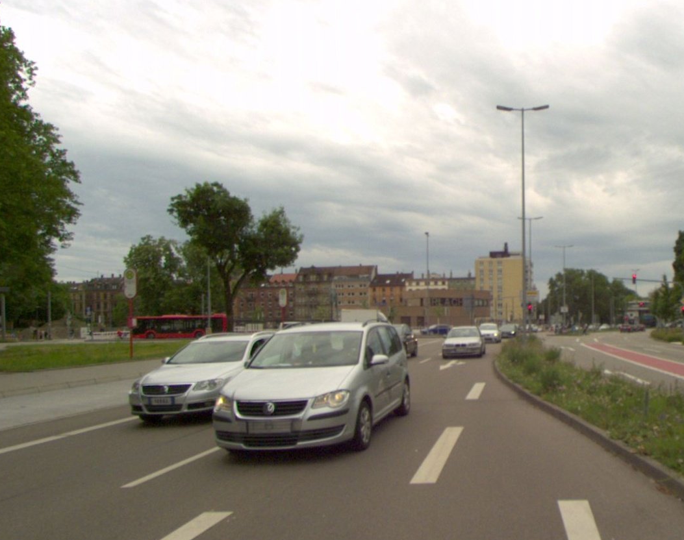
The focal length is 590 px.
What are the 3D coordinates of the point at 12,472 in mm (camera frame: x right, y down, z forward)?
(-3961, 2598, 8473)

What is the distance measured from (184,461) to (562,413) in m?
5.57

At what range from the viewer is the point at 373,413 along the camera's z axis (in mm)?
7765

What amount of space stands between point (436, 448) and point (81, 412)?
9332 mm

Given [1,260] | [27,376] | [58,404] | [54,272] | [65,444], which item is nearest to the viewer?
[65,444]

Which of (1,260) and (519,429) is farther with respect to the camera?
(1,260)

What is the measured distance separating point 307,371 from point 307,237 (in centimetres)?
3679

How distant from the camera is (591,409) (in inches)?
322

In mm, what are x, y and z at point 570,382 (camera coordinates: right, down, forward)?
(5335, 2587, 12773)

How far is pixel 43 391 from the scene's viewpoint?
16.8 metres

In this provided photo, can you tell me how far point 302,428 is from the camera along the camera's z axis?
666 cm

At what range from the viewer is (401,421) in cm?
973

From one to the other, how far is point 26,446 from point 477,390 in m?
8.81

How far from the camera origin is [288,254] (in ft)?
148

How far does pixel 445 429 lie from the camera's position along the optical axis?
8929 mm

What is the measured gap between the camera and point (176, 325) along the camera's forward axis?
80.5 m

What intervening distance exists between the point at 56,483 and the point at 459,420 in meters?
5.52

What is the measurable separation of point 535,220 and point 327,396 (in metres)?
55.6

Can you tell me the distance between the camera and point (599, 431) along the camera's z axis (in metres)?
7.15

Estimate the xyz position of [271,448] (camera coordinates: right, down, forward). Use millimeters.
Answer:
(-699, 1981, 6766)

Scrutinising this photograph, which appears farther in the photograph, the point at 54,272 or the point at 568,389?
the point at 54,272

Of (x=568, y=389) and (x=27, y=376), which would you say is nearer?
(x=568, y=389)

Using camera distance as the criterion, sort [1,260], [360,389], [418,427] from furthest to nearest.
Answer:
[1,260]
[418,427]
[360,389]
